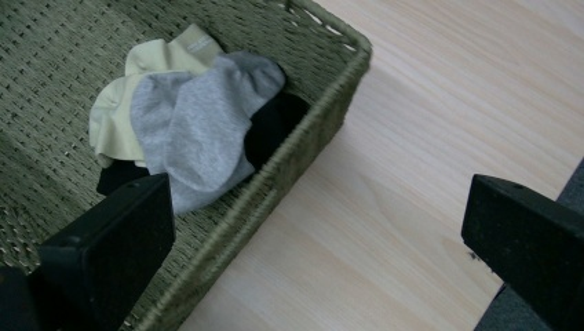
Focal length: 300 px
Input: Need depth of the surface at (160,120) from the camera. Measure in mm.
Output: Somewhere near 227 mm.
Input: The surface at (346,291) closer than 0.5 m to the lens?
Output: Yep
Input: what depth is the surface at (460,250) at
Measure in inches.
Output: 9.9 in, roughly.
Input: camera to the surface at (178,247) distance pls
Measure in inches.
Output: Depth: 10.3 in.
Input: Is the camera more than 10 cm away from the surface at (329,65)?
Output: Yep
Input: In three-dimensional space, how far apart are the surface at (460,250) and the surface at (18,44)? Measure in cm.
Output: Estimated: 46.9 cm.
